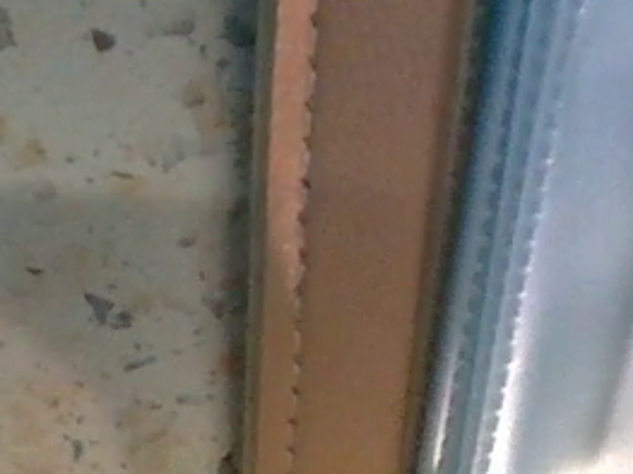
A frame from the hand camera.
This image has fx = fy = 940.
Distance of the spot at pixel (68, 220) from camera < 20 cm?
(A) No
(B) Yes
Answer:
(B) Yes
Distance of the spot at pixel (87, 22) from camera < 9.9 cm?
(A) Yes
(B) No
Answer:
(A) Yes
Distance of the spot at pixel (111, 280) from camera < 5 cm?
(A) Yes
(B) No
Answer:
(B) No
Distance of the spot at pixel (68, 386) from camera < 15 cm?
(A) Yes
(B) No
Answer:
(A) Yes
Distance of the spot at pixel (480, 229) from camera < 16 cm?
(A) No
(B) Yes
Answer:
(B) Yes
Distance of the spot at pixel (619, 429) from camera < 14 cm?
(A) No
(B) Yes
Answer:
(B) Yes
